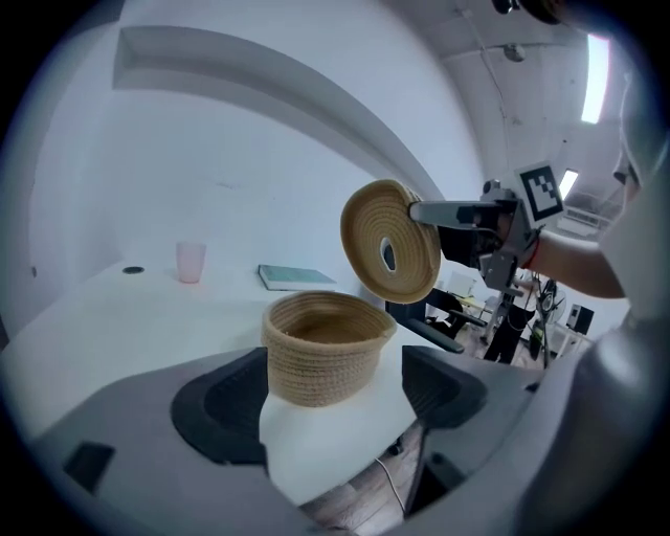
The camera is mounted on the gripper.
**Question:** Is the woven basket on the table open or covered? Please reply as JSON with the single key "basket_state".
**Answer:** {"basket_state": "open"}

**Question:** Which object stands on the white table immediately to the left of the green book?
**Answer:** A pink cup stands on the table to the left of the green book.

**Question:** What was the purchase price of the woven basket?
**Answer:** The purchase price of the basket cannot be determined from the photo.

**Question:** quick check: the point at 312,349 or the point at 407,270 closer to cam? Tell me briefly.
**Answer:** The point at 312,349, it seems.

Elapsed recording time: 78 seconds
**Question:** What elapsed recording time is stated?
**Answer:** The stated elapsed recording time is 78 seconds.

